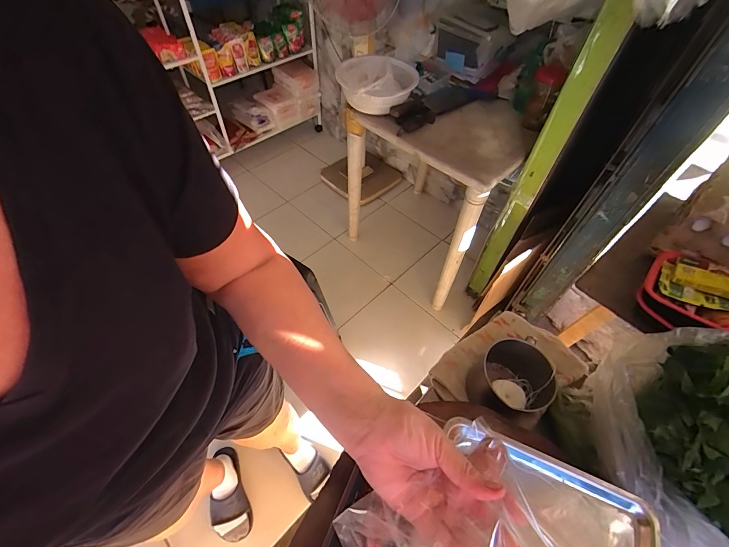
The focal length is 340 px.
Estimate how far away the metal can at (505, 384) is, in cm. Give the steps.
Edges: (465, 380), (556, 380)
Actual span ≈ 16.2 cm
Apparent span = 556 - 465 = 91 px
Distance from the camera = focal length * actual span / apparent span = 340 * 16.2 / 91 = 60.5 cm
